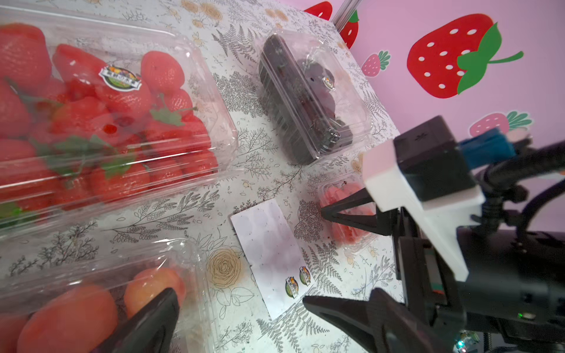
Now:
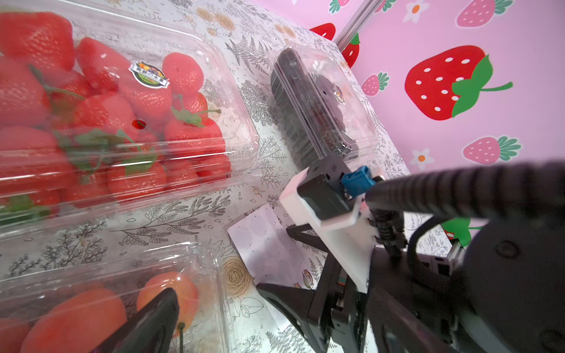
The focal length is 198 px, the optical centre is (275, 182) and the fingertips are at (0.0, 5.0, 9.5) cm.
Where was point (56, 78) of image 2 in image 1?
[33, 88]
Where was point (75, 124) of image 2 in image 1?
[55, 132]
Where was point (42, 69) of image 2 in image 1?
[17, 80]
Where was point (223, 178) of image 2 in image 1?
[208, 173]
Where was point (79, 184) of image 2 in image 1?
[64, 188]
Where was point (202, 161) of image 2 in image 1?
[185, 158]
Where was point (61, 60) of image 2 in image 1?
[35, 69]
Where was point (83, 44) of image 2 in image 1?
[58, 51]
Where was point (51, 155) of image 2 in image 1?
[30, 164]
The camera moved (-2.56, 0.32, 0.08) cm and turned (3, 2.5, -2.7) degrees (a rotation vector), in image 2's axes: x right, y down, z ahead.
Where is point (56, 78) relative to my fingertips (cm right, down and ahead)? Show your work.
Match in image 1: (33, 88)
Lens distortion: small
Corrected for the turn = (33, 88) rotated by (-3, -2.5, 2.7) degrees = (22, 84)
Parallax in x = 22 − 56 = -34 px
Pixels from centre = 22 − 275 = -253 px
Depth = (focal length × move right − pixels from centre × move ahead) ÷ parallax = (198 × (-2.56) − (-253) × 0.08) ÷ (-34) = (-506.88 − (-20.24)) ÷ (-34) = -486.64 ÷ (-34) = 14.3 cm
Right of the camera ≈ -15.9 cm
Down from the camera ≈ -7.1 cm
From the fingertips = (right, down, depth) − fingertips = (-15.9, -7.1, 14.3) − (0.0, 5.0, 9.5) = (-15.9, -12.1, 4.8) cm
Between the fingers? no
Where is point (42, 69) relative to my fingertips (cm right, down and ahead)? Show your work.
Match in image 1: (17, 80)
Lens distortion: small
Corrected for the turn = (17, 80) rotated by (-3, -2.5, 2.7) degrees = (5, 75)
Parallax in x = 5 − 42 = -37 px
Pixels from centre = 5 − 275 = -270 px
Depth = (focal length × move right − pixels from centre × move ahead) ÷ parallax = (198 × (-2.56) − (-270) × 0.08) ÷ (-37) = (-506.88 − (-21.6)) ÷ (-37) = -485.28 ÷ (-37) = 13.1 cm
Right of the camera ≈ -15.5 cm
Down from the camera ≈ -7.1 cm
From the fingertips = (right, down, depth) − fingertips = (-15.5, -7.1, 13.1) − (0.0, 5.0, 9.5) = (-15.5, -12.1, 3.6) cm
Between the fingers? no
